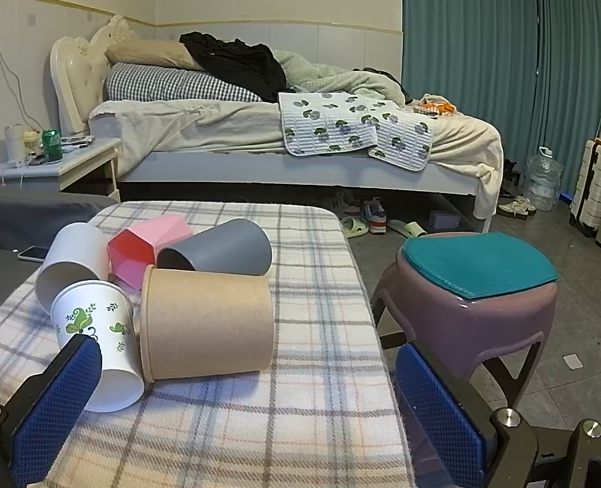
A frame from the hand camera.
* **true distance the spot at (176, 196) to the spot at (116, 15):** 1.3 m
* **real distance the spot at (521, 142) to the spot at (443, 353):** 3.5 m
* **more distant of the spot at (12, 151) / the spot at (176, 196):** the spot at (176, 196)
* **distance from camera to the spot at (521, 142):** 3.0 m
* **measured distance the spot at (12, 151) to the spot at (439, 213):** 2.0 m
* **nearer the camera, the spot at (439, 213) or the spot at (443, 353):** the spot at (443, 353)
